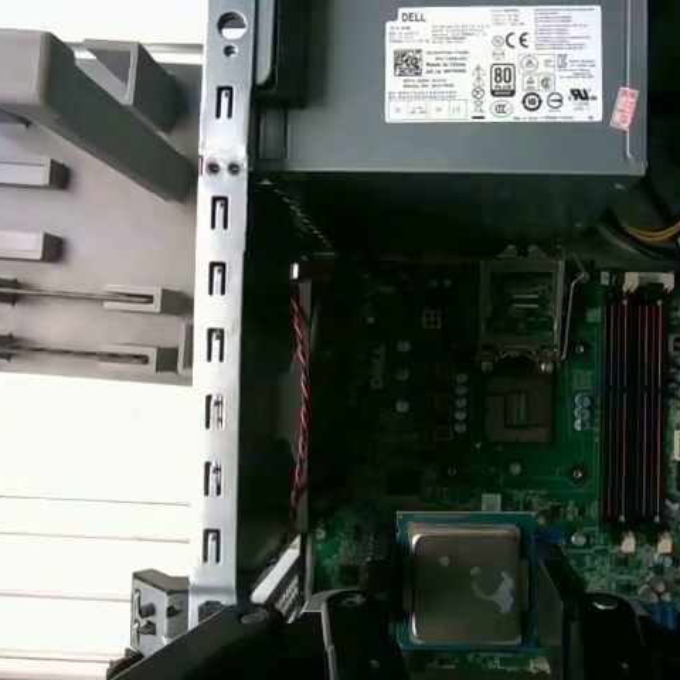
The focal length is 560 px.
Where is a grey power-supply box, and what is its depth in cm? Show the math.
Position in the image: (455, 85)
Endpoints: (264, 116), (645, 116)
Span in the image = 645 - 264 = 381 px
Physical span ≈ 13.6 cm
Distance from the camera = focal length * physical span / span in the image = 560 * 13.6 / 381 = 20.0 cm
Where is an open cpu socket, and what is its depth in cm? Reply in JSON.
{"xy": [516, 410], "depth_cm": 33.6}
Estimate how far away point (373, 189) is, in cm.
22.1
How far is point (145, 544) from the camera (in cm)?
36.1
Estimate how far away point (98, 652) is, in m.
0.361
